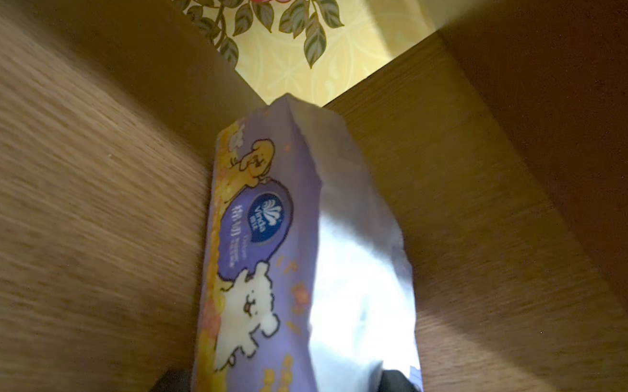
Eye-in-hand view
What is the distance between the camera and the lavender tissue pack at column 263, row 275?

10.3 cm

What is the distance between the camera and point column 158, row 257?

12.2 cm

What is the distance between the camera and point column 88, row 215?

10.3 cm

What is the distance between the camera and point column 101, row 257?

10.1 cm

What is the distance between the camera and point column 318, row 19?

42.4 cm

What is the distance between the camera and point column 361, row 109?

26.8 cm

